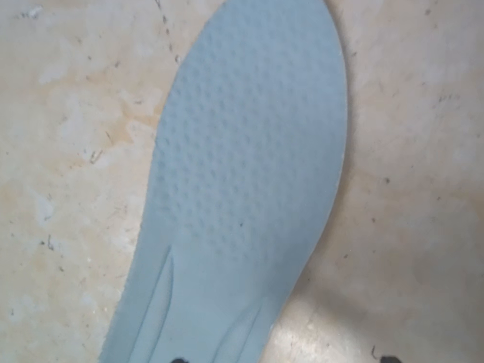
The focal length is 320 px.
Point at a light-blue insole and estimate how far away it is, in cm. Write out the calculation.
Location: (250, 134)
Edge pixels: (145, 202), (314, 246)
Size in the image = √((314 - 145)² + (246 - 202)²) = 175 px
Physical size ≈ 7.9 cm
Depth = focal length · physical size / size in the image = 320 · 7.9 / 175 = 14.4 cm
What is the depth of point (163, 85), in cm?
14.9
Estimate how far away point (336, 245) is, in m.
0.13
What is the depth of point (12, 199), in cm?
16.7
